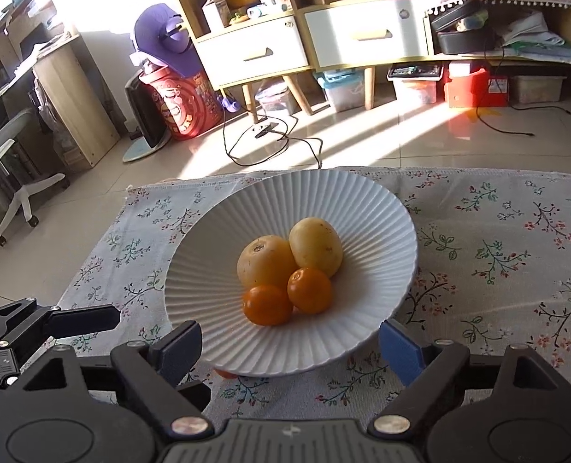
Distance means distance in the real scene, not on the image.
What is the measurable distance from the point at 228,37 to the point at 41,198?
1487 mm

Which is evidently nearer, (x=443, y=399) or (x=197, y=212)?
(x=443, y=399)

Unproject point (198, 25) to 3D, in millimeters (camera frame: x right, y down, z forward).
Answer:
(-311, -745, 1045)

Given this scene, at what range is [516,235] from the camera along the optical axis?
0.841ft

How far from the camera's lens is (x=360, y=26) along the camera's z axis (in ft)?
2.978

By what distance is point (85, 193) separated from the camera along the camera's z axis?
1.454 meters

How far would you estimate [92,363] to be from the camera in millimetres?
75

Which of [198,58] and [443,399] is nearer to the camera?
[443,399]

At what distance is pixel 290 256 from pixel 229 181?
0.197 meters

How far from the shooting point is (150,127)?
1.366 metres

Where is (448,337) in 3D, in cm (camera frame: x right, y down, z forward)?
(11.7, 7.5, 21.8)

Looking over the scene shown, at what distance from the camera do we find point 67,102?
4.773 feet

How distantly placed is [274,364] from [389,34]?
1040mm

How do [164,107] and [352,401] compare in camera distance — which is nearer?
[352,401]

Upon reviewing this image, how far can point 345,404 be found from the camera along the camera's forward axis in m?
0.204

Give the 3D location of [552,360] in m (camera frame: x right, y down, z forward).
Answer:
(0.187, 0.088, 0.173)

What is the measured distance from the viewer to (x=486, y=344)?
20.2cm

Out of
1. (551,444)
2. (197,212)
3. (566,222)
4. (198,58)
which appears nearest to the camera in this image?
(551,444)

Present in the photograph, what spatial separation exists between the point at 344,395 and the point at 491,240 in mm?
183

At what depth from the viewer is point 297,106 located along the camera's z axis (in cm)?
126.3

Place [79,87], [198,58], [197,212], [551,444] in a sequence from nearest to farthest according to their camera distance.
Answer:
[551,444]
[197,212]
[198,58]
[79,87]

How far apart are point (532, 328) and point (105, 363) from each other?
26.0cm

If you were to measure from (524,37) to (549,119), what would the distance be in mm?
284
